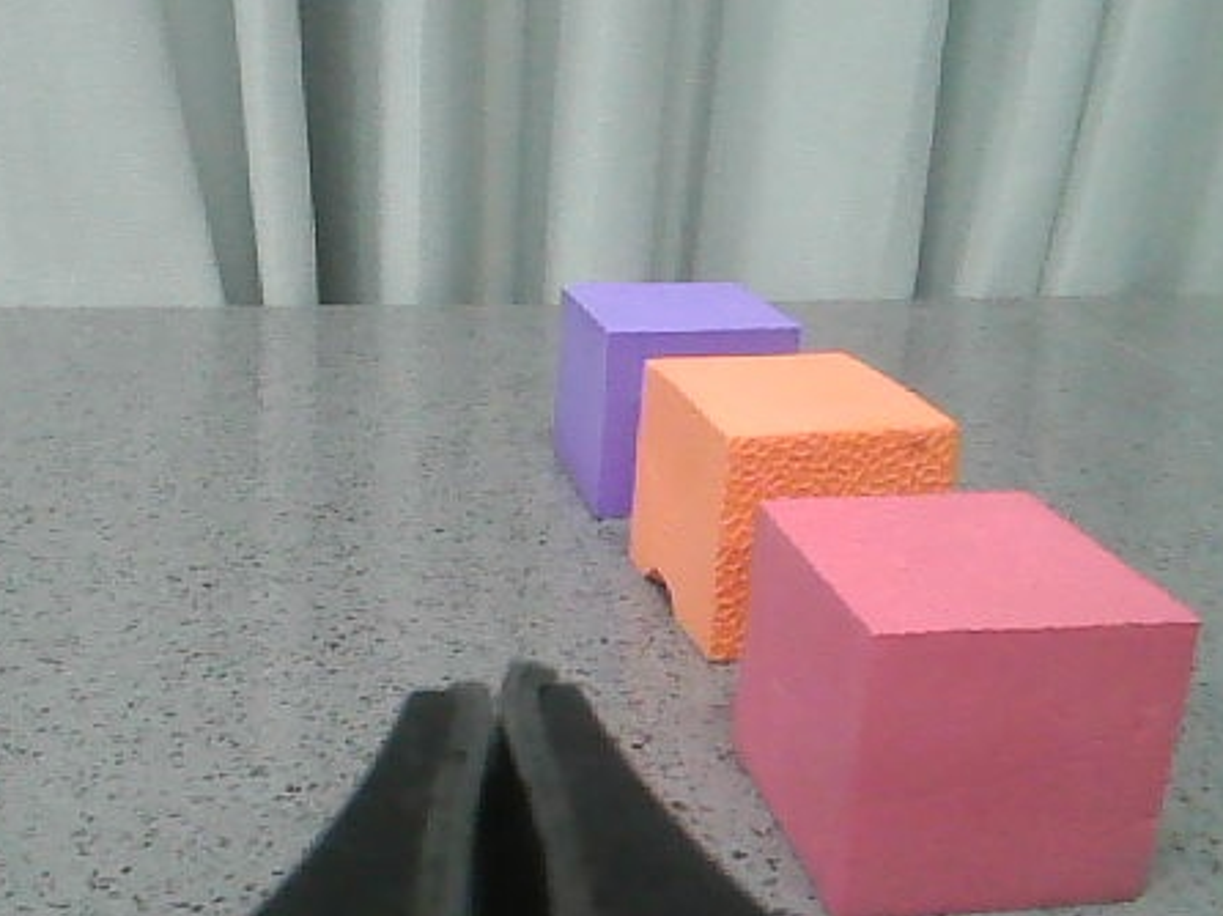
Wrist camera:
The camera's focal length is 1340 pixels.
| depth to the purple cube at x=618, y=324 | 402 mm |
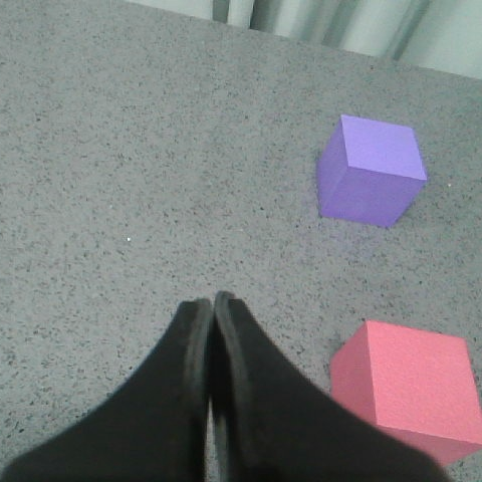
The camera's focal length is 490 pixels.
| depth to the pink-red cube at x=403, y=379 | 263 mm |
